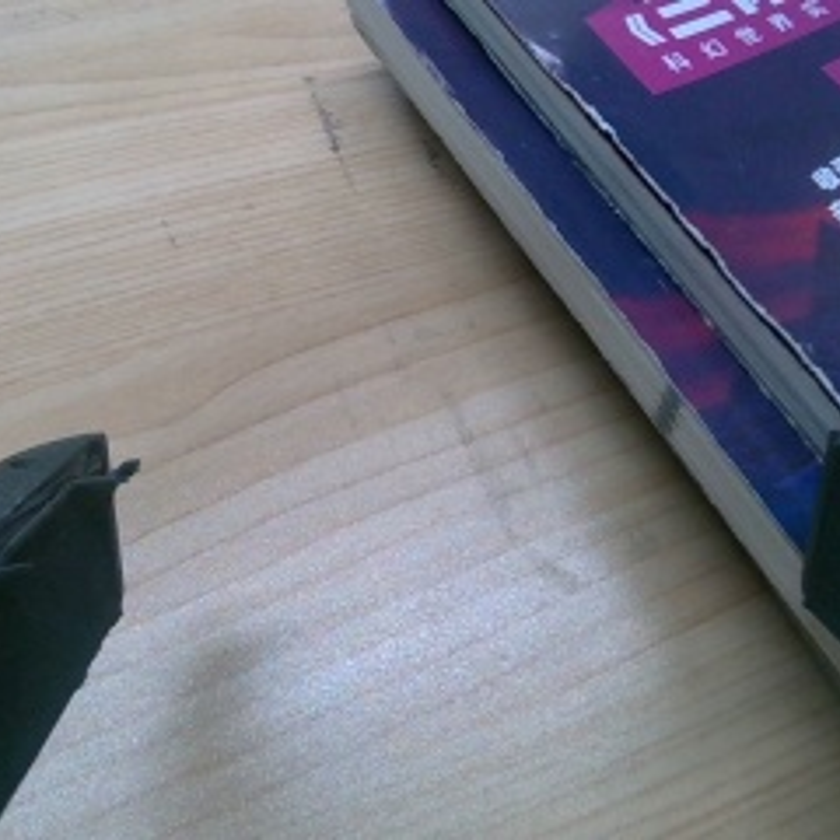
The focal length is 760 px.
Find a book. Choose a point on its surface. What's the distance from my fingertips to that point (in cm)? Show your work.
Where the fingertips would meet: pixel (443, 470), depth ≈ 11.4 cm
Book: pixel (750, 463), depth ≈ 10.7 cm
Forward = object depth − fingertip depth = 10.7 − 11.4 = -0.7 cm
Right of the fingertips ≈ 4.3 cm
Down from the fingertips ≈ -0.1 cm
Straight-line distance = √(forward² + right² + down²) = √((-0.7)² + 4.3² + (-0.1)²) = 4.4 cm
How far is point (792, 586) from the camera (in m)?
0.10
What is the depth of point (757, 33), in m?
0.15
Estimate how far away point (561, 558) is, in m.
0.13
